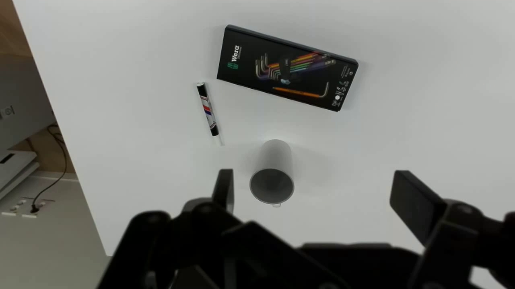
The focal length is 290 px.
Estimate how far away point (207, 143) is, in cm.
67.3
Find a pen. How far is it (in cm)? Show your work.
Pixel: (201, 85)
Edges: (200, 82), (218, 145)
Size in the image = √((218 - 200)² + (145 - 82)²) = 66 px
True size ≈ 14.4 cm
Depth = focal length · true size / size in the image = 290 · 14.4 / 66 = 63.3 cm
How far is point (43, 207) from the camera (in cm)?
145.8
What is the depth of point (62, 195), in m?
1.554
